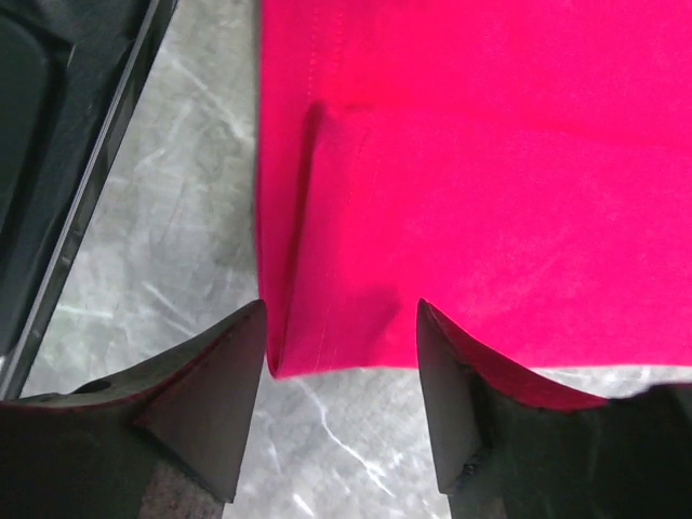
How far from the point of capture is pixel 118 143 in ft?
0.42

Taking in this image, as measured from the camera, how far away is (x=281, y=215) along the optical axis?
0.474 feet

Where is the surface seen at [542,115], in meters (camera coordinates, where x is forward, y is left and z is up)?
(0.141, -0.062, 0.047)

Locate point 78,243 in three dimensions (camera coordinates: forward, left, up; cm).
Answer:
(14.1, 9.2, 0.4)

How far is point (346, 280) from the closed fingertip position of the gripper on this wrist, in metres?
0.02

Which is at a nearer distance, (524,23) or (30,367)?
(524,23)

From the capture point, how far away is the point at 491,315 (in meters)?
0.18

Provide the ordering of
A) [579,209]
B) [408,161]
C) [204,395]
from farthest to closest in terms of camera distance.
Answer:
[579,209], [408,161], [204,395]

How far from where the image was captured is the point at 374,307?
0.557 ft

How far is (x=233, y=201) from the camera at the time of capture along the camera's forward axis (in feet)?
0.46

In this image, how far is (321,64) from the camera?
0.402 feet

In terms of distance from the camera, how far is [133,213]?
13.9 cm

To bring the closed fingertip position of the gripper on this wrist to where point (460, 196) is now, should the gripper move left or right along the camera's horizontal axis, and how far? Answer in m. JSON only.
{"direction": "right", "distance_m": 0.043}

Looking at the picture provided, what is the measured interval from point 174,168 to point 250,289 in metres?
0.05

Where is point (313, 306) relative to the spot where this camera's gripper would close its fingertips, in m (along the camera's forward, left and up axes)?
(0.015, 0.011, -0.001)

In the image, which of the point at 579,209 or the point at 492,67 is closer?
the point at 492,67

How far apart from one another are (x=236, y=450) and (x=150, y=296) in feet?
0.23

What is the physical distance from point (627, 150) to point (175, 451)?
168mm

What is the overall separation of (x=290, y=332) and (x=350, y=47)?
10.4 centimetres

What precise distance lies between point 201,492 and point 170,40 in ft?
0.37

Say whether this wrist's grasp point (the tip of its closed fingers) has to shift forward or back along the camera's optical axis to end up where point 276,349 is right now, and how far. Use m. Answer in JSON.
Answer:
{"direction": "forward", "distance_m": 0.024}

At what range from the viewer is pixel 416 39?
0.12 metres

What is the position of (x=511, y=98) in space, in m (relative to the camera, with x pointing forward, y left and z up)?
(0.136, -0.051, 0.051)

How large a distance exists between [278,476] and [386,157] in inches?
6.88

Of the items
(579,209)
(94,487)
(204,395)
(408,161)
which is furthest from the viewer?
(579,209)

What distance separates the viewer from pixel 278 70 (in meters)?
0.12

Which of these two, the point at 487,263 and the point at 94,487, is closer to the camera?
the point at 94,487
